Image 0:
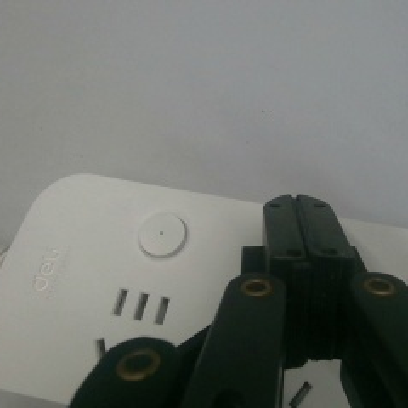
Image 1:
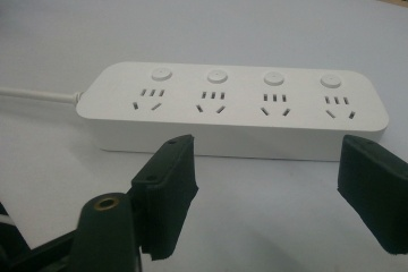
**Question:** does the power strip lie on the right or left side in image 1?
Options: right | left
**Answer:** right

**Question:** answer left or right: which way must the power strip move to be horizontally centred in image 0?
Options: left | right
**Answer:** right

